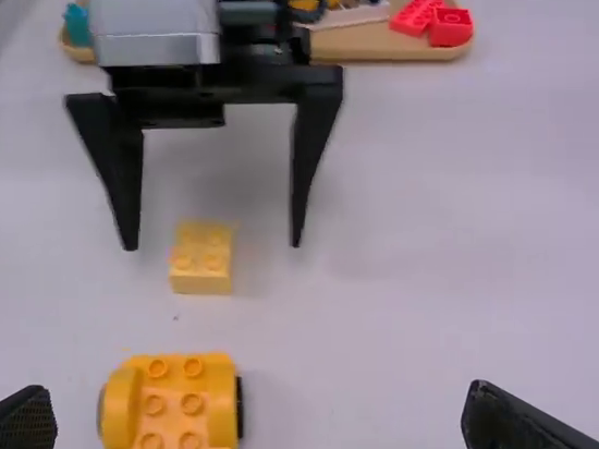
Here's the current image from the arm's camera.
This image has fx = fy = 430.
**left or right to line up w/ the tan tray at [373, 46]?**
My answer: right.

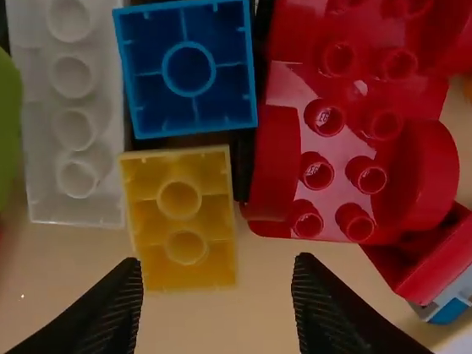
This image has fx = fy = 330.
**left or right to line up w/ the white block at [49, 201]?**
My answer: left.

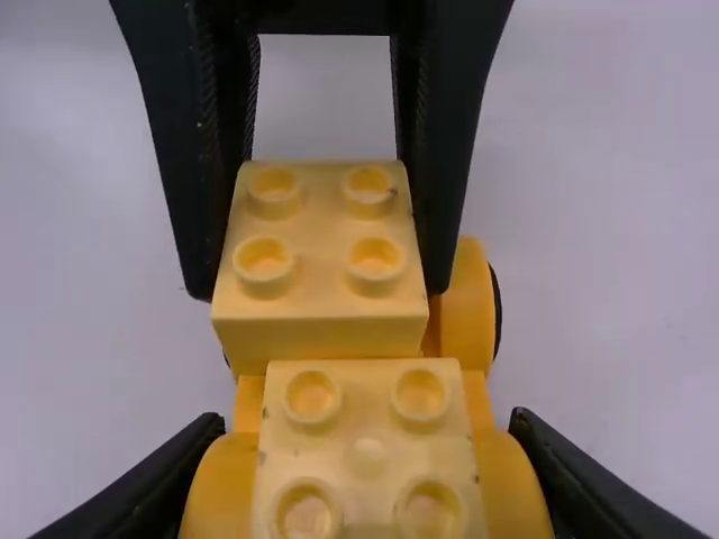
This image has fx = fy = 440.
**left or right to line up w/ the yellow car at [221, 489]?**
My answer: left.

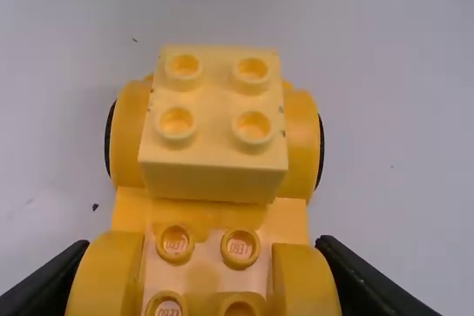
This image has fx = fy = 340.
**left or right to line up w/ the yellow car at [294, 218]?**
My answer: right.

